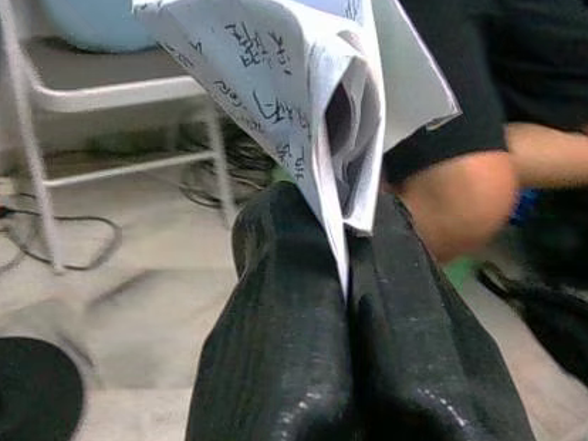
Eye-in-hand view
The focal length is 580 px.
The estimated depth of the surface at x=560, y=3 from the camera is 83.8 cm.
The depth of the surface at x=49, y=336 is 101.9 cm.
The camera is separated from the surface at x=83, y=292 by 110.7 cm.
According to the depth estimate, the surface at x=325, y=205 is 7.0 cm from the camera.
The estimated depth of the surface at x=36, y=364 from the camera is 94.1 cm.
